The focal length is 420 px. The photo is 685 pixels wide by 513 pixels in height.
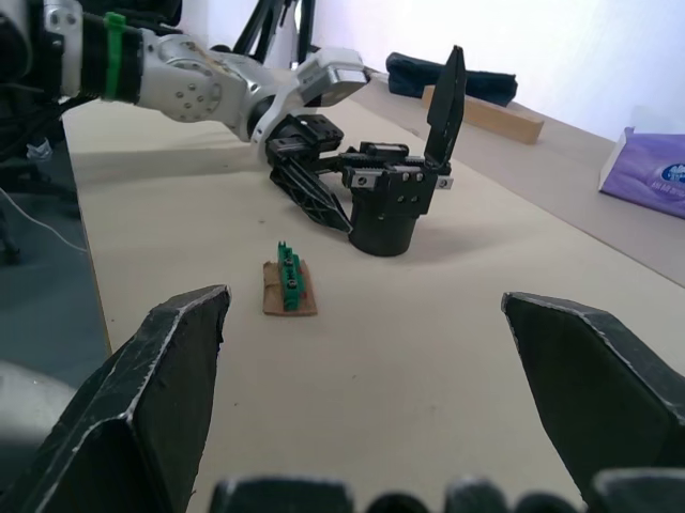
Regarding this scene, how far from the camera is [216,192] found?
1.106 ft

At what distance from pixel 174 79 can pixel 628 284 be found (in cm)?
37.8

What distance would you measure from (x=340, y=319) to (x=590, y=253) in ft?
0.78

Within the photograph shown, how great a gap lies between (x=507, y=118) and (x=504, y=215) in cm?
30.4

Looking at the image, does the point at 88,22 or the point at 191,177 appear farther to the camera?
the point at 191,177

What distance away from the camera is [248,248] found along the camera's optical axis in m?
0.28

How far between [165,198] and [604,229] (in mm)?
390

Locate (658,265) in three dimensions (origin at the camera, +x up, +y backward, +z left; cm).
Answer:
(-0.7, -35.1, -26.2)

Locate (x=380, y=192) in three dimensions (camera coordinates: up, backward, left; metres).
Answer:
(0.040, -0.264, -0.021)

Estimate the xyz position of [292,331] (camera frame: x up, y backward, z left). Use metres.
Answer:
(-0.039, -0.222, 0.028)

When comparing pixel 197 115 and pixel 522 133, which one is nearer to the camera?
pixel 197 115

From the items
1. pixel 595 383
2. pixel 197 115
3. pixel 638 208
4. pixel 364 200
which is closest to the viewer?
pixel 595 383

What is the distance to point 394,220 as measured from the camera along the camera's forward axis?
279mm

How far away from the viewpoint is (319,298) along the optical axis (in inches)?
9.74

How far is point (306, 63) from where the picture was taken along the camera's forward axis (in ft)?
1.04

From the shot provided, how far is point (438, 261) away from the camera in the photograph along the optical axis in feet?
0.99

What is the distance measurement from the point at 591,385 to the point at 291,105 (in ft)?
1.01

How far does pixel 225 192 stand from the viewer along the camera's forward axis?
1.114 ft

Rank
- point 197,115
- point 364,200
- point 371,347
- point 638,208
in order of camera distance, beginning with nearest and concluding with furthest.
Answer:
point 371,347 < point 364,200 < point 197,115 < point 638,208

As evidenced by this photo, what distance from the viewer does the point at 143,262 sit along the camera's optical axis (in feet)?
0.82

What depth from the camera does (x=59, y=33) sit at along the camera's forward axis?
10.77 inches

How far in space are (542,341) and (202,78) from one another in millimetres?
326
